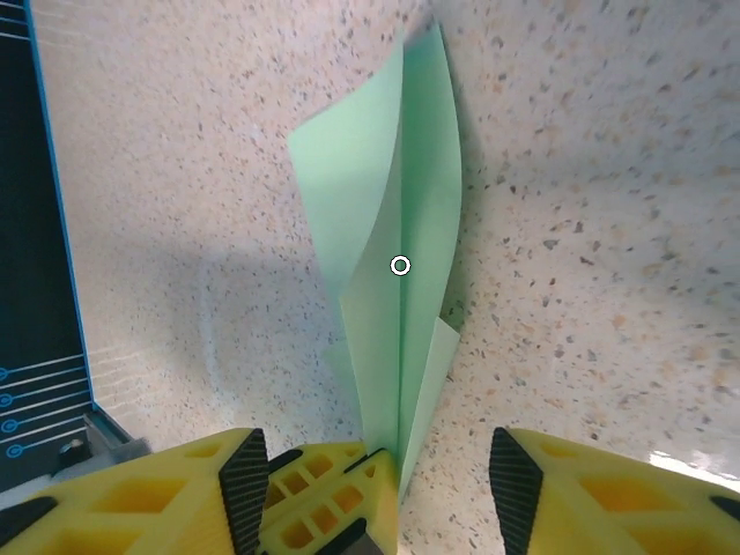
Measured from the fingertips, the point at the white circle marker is 0.100m away.
